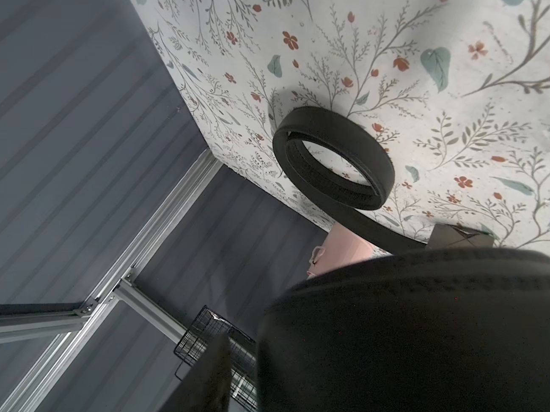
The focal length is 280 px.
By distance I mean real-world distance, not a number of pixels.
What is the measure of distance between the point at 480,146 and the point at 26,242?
0.61m

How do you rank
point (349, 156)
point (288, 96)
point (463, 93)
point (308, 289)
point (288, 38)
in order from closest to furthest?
point (308, 289) → point (463, 93) → point (288, 38) → point (349, 156) → point (288, 96)

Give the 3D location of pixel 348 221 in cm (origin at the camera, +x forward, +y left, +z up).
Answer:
(46.4, -12.4, -2.2)

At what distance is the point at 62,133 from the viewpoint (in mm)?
431

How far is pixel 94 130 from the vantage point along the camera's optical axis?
471 millimetres

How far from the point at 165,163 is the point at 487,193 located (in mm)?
614

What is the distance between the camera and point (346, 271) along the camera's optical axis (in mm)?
71

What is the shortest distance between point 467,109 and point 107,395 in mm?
815

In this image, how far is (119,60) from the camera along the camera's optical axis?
17.28 inches

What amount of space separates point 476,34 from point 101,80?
1.546 feet

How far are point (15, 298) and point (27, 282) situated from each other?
28 mm

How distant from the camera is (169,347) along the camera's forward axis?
27.10 inches

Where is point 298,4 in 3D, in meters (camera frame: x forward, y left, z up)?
(0.205, -0.018, 0.143)

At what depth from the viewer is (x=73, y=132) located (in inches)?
17.55

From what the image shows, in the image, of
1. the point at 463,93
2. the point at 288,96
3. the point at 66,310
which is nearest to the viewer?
the point at 463,93

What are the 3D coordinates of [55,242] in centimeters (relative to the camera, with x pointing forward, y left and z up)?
(53.0, 36.5, -5.4)

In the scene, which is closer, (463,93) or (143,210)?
(463,93)

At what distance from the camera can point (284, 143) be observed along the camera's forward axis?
0.35 m

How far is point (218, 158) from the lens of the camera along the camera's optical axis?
734 mm

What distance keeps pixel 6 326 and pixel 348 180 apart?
0.58m

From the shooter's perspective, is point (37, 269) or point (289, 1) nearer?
point (289, 1)

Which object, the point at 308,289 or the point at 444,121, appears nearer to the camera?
the point at 308,289

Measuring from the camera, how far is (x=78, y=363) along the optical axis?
2.277 feet
